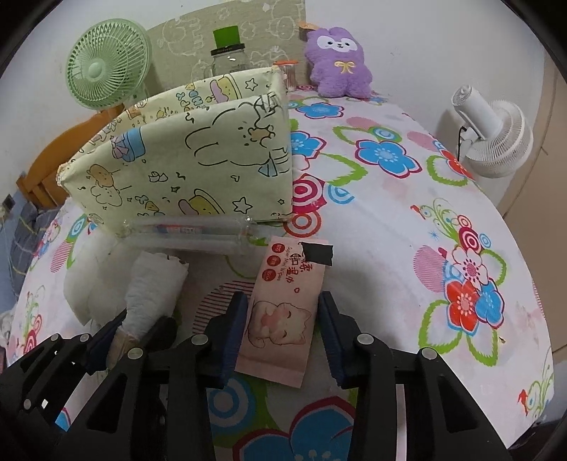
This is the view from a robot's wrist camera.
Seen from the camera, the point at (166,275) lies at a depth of 4.7 inches.
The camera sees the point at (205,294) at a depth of 5.5 inches.
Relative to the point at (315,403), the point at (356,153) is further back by 5.2 inches.
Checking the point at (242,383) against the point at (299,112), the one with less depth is the point at (242,383).
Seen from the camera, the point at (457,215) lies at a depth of 6.1 inches.
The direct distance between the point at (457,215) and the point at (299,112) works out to 11.2 inches.
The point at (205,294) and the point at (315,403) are 3.8 inches apart.
